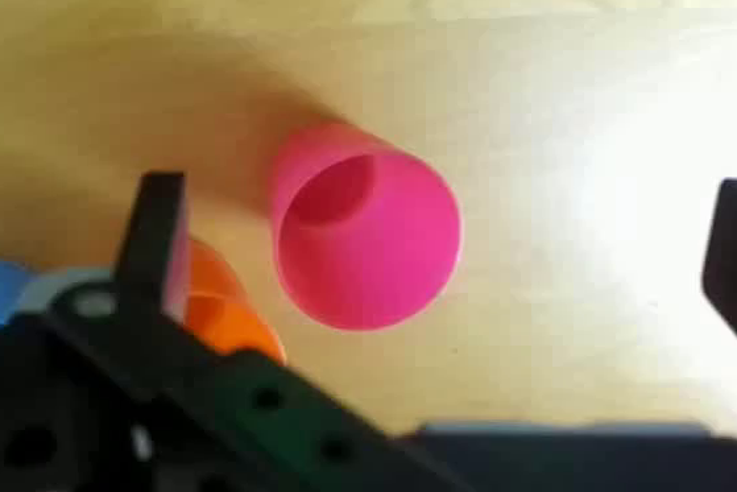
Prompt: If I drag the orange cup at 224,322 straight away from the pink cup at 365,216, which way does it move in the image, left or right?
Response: Left.

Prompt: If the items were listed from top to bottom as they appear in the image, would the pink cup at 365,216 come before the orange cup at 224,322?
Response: Yes.

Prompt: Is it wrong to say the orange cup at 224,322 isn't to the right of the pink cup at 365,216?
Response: No.

